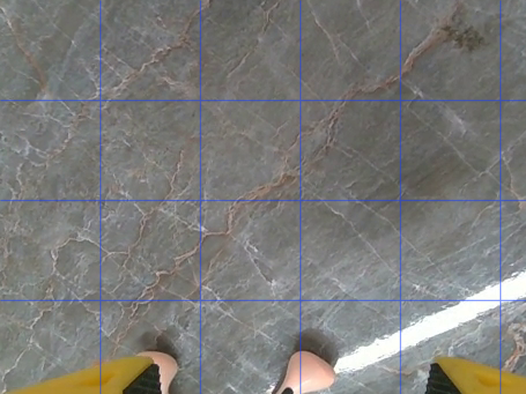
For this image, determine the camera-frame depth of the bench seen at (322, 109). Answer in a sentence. As far as I can tell, the bench seen at (322, 109) is 5.4 inches from the camera.
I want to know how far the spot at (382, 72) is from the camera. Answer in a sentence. As far as I can tell, the spot at (382, 72) is 5.1 inches from the camera.
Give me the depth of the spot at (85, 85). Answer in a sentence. The camera sees the spot at (85, 85) at a depth of 6.2 inches.
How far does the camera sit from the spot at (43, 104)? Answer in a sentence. The depth of the spot at (43, 104) is 6.4 inches.
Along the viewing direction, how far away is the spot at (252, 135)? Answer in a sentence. The distance from the camera to the spot at (252, 135) is 5.7 inches.
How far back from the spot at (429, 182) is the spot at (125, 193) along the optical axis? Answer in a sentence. Taking the spot at (429, 182) as the reference, the spot at (125, 193) is farther away by 1.2 inches.
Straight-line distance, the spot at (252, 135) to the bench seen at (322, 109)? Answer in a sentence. Going straight from the spot at (252, 135) to the bench seen at (322, 109) covers 0.9 inches.
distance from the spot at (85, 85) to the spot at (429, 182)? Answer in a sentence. Between the spot at (85, 85) and the spot at (429, 182), the distance is 4.6 inches.
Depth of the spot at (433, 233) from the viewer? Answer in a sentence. The spot at (433, 233) is at a depth of 5.4 inches.
